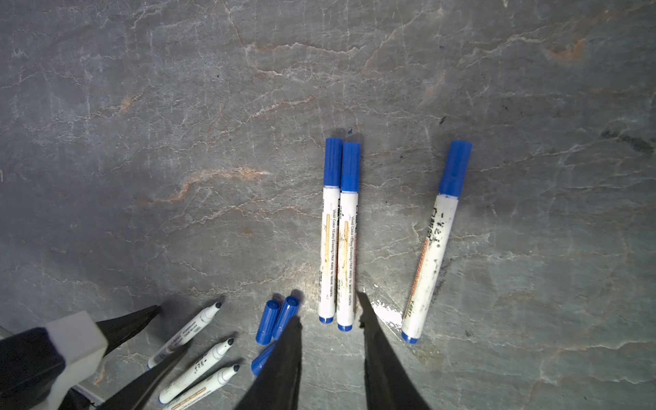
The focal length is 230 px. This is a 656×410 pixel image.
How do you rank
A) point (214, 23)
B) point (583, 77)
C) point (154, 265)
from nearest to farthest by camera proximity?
point (583, 77)
point (214, 23)
point (154, 265)

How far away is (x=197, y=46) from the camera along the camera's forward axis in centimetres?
21.5

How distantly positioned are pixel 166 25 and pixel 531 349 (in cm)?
39.6

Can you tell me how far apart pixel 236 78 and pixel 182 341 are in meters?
0.246

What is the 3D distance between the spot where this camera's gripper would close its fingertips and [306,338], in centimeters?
13.1

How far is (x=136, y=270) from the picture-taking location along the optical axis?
0.261m

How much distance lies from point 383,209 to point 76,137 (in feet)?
1.204

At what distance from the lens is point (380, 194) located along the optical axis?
0.582ft

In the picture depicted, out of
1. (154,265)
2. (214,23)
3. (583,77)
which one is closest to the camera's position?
(583,77)

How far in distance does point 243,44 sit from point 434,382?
0.303 meters

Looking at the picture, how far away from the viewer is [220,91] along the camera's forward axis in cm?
21.1

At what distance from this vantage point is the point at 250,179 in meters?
0.209

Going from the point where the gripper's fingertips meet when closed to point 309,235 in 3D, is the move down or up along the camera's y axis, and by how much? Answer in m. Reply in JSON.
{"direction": "up", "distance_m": 0.020}

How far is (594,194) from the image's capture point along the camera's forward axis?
140 mm

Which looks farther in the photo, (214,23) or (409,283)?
(214,23)

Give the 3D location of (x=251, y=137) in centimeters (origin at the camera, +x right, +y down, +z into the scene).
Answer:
(-7.2, -5.0, 20.6)

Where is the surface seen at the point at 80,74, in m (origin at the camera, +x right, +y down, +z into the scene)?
(-0.289, -0.131, 0.264)

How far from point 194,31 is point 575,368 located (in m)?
0.387

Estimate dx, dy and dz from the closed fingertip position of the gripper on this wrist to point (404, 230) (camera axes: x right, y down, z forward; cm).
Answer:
(5.5, -2.7, 8.0)

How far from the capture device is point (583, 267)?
14.5 cm

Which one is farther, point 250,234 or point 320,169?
point 250,234

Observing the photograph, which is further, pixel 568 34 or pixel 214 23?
pixel 214 23

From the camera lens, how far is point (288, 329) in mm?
83

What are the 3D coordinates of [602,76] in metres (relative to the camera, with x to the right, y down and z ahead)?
(0.160, -0.067, 0.135)

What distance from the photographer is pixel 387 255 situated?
0.179 m

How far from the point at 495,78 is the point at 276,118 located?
16.2cm

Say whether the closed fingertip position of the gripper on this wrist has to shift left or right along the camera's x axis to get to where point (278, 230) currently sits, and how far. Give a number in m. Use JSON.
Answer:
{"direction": "left", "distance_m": 0.047}
